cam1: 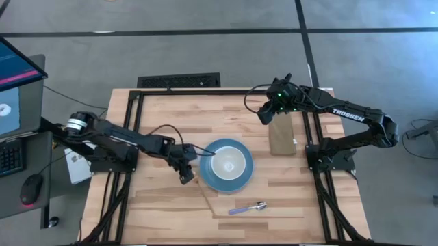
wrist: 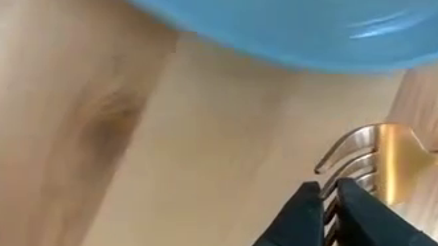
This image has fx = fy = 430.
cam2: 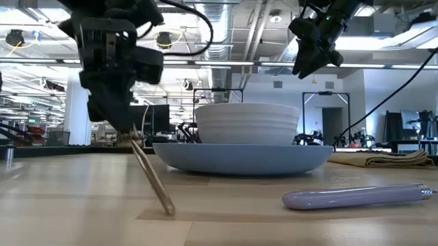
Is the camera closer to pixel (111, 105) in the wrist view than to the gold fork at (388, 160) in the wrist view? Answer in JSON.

{"value": true}

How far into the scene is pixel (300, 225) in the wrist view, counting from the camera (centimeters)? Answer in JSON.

{"value_cm": 7.7}

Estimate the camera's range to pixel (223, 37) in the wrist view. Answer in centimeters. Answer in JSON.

{"value_cm": 11.1}

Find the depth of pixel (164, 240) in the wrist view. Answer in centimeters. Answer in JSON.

{"value_cm": 14.4}

